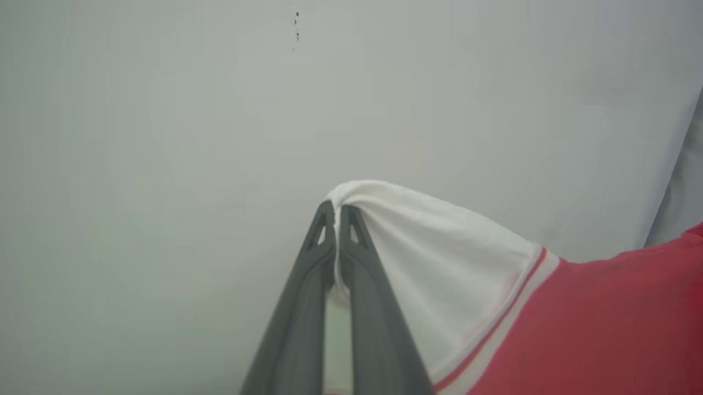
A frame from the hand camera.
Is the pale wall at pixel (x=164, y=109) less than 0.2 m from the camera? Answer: No.
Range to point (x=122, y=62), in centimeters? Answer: Around 37.2 cm.
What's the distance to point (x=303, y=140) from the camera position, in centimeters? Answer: Around 46.1 cm.
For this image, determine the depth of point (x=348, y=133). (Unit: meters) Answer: Around 0.478 m.
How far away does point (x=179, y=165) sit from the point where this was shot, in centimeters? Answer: Around 42.3 cm.
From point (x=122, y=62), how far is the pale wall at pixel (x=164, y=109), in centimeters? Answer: Around 8.3 cm.
